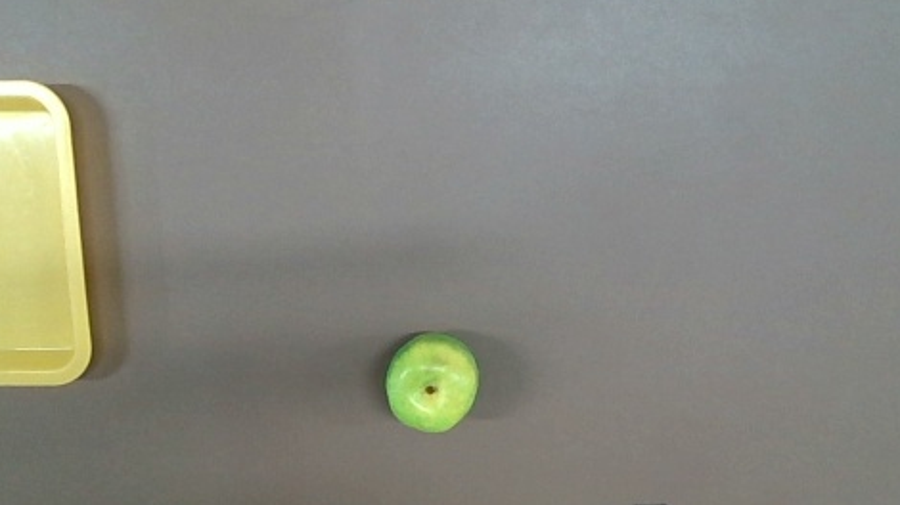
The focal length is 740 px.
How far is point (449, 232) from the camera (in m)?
0.644
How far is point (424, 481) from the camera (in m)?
0.682
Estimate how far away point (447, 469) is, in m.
0.680
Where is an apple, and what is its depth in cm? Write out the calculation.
Pixel: (431, 373)
Edges: (431, 333), (431, 431)
Size in the image = 431 − 333 = 98 px
Real size ≈ 7.9 cm
Depth = focal length × real size / size in the image = 740 × 7.9 / 98 = 59.7 cm
